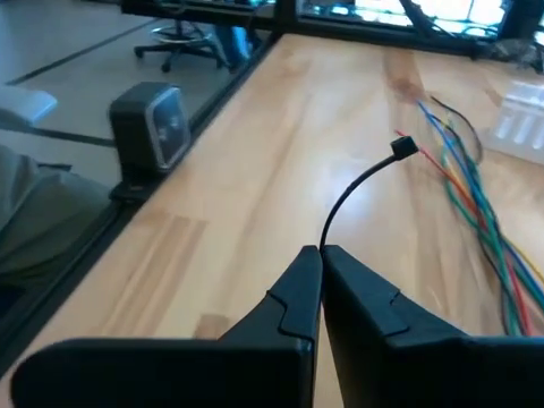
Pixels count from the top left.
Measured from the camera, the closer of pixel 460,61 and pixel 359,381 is pixel 359,381.
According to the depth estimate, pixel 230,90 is 15.0 in from the camera.
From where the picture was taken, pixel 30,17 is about 139.3 in away.
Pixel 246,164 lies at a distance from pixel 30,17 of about 169.9 in.
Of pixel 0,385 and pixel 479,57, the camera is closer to pixel 0,385.
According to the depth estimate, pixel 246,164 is 10.5 in from the camera.
